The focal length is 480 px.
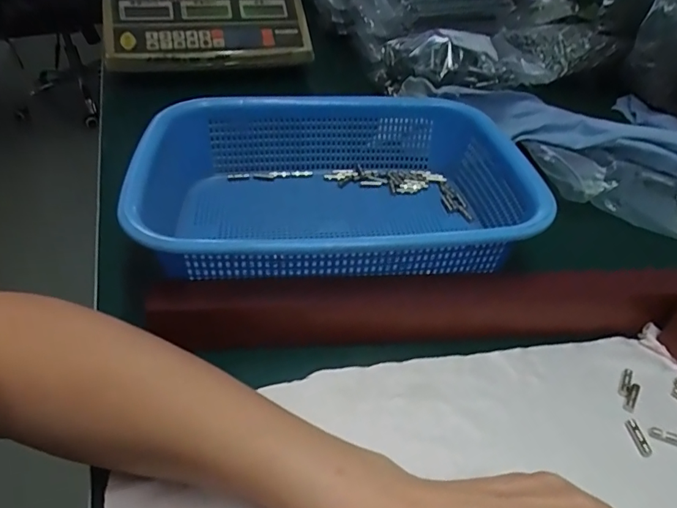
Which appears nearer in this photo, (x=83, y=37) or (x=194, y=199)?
(x=194, y=199)

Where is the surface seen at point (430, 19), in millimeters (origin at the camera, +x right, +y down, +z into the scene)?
(121, -309, 626)

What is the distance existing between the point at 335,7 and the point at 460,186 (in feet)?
1.360

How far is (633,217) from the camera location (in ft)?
1.414

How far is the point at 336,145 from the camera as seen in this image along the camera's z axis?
0.452 m

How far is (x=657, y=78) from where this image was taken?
0.583 metres

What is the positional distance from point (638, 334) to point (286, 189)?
1.017ft

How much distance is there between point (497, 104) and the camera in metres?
0.551

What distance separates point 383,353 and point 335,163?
221mm

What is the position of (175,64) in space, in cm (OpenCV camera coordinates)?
(-20.0, -23.2, 58.2)

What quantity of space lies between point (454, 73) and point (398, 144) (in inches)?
5.47

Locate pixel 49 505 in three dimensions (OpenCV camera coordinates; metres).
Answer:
(-0.312, 0.271, 0.513)

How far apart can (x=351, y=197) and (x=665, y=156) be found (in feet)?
1.006

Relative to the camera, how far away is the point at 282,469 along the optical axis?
190 millimetres

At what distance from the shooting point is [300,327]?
0.980ft

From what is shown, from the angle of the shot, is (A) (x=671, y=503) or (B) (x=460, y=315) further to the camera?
(B) (x=460, y=315)

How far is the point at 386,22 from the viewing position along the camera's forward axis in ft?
1.973

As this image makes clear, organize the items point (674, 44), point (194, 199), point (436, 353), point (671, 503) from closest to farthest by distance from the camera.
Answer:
point (671, 503) → point (436, 353) → point (194, 199) → point (674, 44)

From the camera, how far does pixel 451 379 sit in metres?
0.298

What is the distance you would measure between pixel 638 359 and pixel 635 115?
0.403 m

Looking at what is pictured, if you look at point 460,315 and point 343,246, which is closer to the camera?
point 343,246

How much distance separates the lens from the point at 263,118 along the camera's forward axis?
0.428 meters

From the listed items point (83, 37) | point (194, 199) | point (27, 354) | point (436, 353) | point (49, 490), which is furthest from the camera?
point (83, 37)
